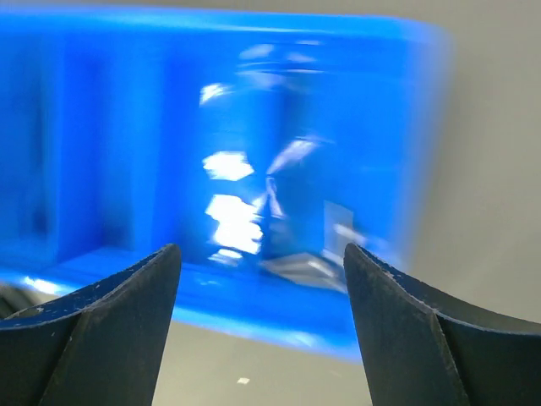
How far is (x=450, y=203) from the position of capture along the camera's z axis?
260 mm

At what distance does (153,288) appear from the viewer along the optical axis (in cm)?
11.2

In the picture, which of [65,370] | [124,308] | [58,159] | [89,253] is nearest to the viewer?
[65,370]

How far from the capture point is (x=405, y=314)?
3.33 inches

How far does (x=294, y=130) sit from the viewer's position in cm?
27.4

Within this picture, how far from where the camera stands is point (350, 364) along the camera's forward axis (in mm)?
296

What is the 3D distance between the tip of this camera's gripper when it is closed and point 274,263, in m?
0.149

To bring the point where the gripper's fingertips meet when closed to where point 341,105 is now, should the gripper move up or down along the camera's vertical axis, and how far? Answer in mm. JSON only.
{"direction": "up", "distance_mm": 100}

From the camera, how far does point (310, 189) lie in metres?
0.279

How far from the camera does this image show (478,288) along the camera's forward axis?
265 millimetres

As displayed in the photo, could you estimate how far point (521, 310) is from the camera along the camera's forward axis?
261mm

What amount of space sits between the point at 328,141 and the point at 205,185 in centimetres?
11.3

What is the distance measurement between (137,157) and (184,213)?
6.8 cm

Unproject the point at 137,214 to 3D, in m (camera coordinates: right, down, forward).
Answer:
(-0.125, 0.008, 0.310)

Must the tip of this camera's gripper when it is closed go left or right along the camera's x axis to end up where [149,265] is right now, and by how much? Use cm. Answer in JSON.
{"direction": "left", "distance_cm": 3.7}

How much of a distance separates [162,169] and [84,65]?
113mm

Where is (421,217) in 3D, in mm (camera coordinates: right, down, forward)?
(122, 10, 266)

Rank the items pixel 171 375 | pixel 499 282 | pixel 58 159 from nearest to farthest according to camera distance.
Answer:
pixel 499 282
pixel 58 159
pixel 171 375

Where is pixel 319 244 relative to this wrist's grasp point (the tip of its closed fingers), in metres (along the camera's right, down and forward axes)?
(0.045, 0.013, 0.136)

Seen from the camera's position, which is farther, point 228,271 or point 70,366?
point 228,271

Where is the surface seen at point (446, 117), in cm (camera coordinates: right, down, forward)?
(13.6, -6.8, 25.3)

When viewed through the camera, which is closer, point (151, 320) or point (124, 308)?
point (124, 308)

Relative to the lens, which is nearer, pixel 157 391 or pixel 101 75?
pixel 101 75

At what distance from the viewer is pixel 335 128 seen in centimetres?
26.7

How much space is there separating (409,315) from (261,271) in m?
0.222

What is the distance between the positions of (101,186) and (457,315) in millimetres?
316

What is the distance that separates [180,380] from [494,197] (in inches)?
13.10
